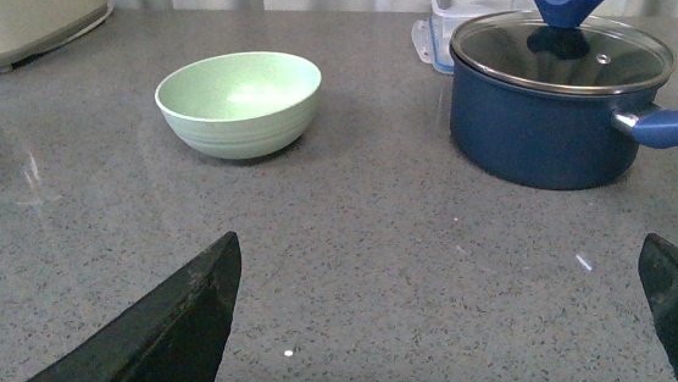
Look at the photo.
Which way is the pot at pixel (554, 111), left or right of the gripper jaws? right
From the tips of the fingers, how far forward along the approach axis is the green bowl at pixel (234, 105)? around 334 mm
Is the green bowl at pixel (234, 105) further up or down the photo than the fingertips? up
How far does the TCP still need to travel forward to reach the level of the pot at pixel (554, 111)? around 218 mm
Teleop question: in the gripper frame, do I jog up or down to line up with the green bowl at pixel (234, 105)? down
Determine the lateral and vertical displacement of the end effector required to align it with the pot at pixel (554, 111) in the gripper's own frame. 102 mm right, 81 mm down
